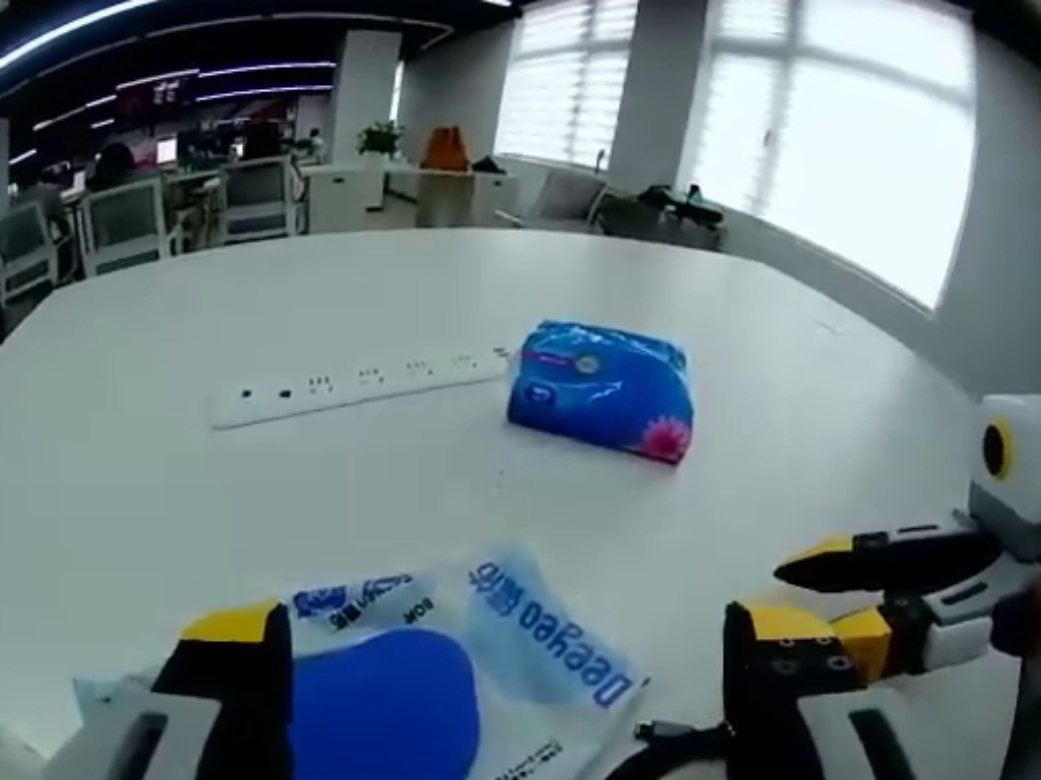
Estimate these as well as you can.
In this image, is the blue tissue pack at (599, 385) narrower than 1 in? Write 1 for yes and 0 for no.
0
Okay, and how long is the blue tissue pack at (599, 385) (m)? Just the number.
0.129
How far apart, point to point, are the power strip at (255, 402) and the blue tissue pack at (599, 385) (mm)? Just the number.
261
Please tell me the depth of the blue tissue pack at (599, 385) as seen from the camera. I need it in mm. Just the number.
306
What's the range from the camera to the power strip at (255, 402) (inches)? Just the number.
11.3
